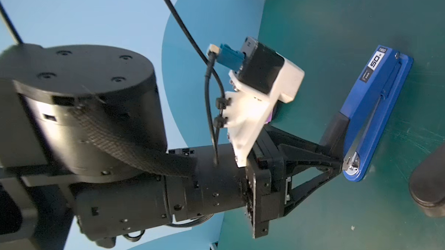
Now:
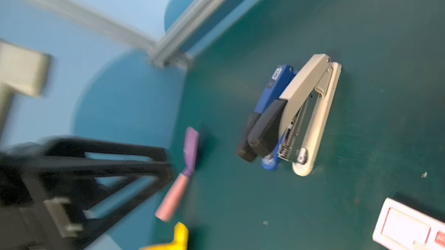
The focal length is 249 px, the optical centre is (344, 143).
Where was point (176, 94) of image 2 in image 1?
[255, 22]
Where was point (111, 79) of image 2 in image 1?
[194, 2]
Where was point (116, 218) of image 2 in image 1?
moved
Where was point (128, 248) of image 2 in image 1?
hidden
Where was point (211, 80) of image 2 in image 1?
[293, 13]
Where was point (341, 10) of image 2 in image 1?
out of view
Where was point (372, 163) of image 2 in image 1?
out of view
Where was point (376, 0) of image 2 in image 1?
out of view
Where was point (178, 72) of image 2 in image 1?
out of view
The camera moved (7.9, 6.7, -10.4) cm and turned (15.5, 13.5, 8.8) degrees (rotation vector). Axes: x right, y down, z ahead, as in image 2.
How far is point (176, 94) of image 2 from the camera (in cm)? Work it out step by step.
Same point in image 1: (255, 22)
Lens distortion: small, but non-square pixels can throw off triangulation
Depth by eye ≈ 79.1 cm
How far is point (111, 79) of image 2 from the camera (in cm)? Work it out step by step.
Same point in image 1: (194, 2)
Lens distortion: small, but non-square pixels can throw off triangulation
Depth by eye ≈ 67.7 cm
